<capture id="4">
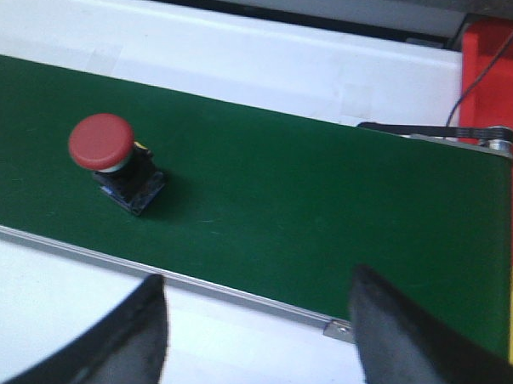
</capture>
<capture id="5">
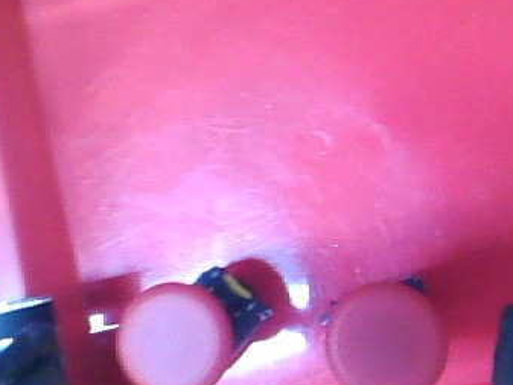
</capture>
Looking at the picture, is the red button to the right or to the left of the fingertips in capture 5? right
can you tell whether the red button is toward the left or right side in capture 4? left
